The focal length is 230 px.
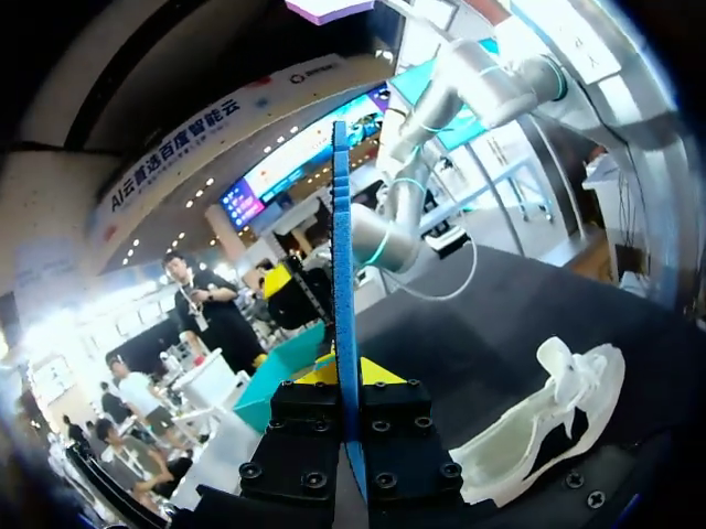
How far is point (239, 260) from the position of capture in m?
6.688

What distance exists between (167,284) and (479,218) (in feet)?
27.189

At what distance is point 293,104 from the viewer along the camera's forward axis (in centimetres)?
471.7

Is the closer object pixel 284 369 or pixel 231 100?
pixel 284 369

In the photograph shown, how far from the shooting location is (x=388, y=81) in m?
1.186

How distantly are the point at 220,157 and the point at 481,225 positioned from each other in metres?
6.645

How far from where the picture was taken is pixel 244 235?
22.245ft

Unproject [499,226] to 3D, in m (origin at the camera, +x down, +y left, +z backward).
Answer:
(-0.624, -2.126, -2.835)

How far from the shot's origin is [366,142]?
598.7cm

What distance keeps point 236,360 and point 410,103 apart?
2.168 meters

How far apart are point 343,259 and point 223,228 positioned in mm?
7825

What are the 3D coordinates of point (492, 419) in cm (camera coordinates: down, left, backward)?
(23.6, -22.2, -26.1)

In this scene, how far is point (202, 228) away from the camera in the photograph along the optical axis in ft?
21.284

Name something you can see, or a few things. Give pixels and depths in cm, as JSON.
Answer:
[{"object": "insole", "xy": [342, 276], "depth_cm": 8.4}]

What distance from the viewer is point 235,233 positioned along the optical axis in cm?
670.2

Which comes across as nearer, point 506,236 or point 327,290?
point 327,290

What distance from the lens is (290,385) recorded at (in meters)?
0.086

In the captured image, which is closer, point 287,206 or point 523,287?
point 523,287
